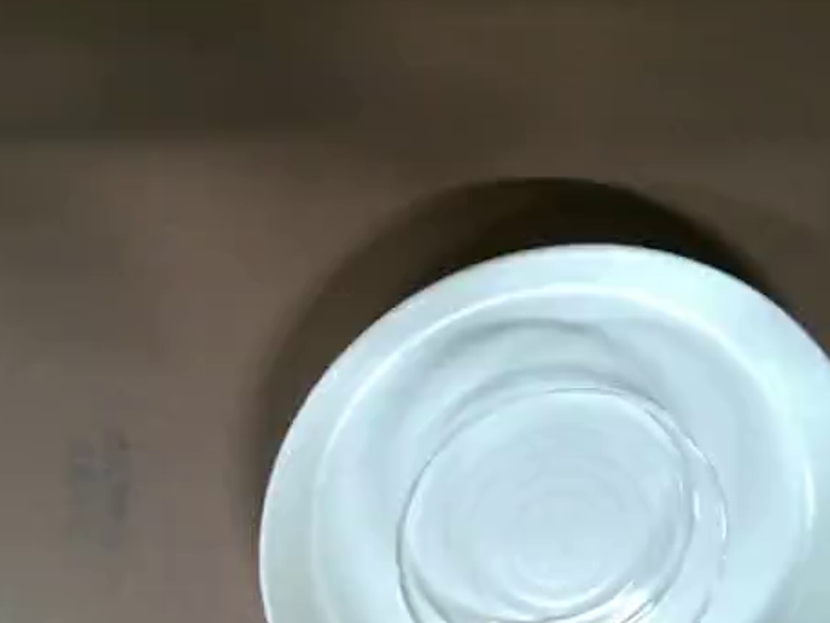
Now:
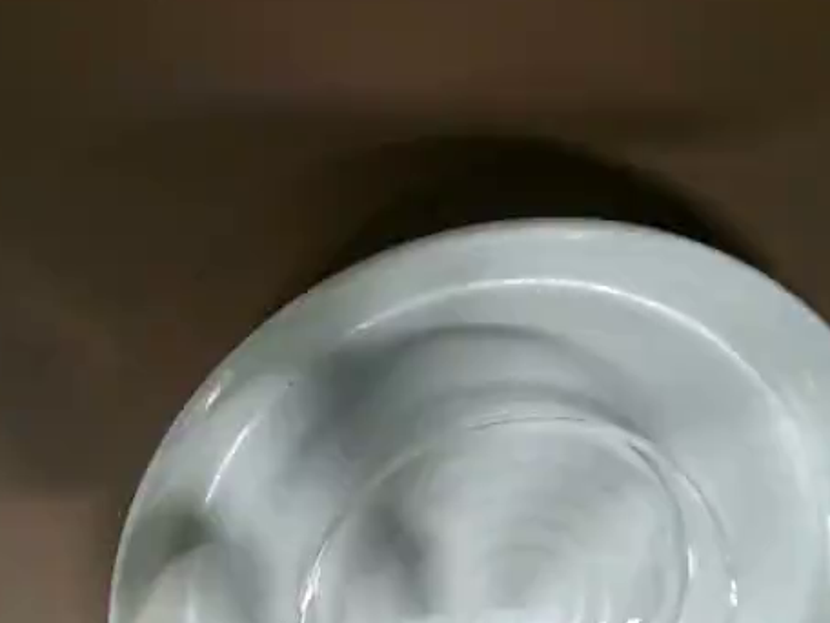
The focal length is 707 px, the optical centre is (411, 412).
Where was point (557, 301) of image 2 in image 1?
[596, 303]
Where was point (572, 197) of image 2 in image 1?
[610, 225]
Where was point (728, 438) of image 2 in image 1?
[727, 412]
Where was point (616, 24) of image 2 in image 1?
[646, 97]
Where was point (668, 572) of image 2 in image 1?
[678, 517]
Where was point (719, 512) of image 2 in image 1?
[719, 471]
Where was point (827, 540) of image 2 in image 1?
[805, 495]
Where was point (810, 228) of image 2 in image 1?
[796, 251]
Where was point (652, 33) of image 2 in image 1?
[674, 104]
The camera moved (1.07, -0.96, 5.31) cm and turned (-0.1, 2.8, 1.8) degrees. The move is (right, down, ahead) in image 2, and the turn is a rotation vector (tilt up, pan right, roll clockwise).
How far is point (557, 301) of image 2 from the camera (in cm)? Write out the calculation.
In image 1: (596, 303)
Lens distortion: small
With the camera's turn undone = (596, 303) rotated by (0.1, -2.8, -1.8) degrees = (556, 298)
Parallax in y = 298 - 301 = -3 px, too small to triangulate
Depth by eye ≈ 15.1 cm
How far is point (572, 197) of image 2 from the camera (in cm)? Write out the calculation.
In image 1: (610, 225)
Lens distortion: small
With the camera's turn undone = (610, 225) rotated by (0.1, -2.8, -1.8) degrees = (567, 220)
Parallax in y = 220 - 197 = 23 px
Pixels from centre = 220 - 412 = -192 px
Depth = (focal length · move down - pixels from centre · move ahead) / parallax = (707 · (-0.96) - (-192) · 5.31) / 23 = (-678.72 - (-1019.52)) / 23 = 340.8 / 23 = 14.8 cm
